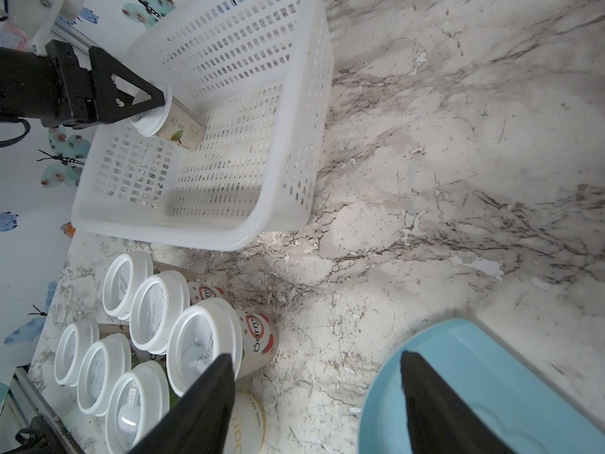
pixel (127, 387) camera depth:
9.6 inches
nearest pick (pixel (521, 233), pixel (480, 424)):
pixel (480, 424)
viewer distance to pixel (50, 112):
10.1 inches
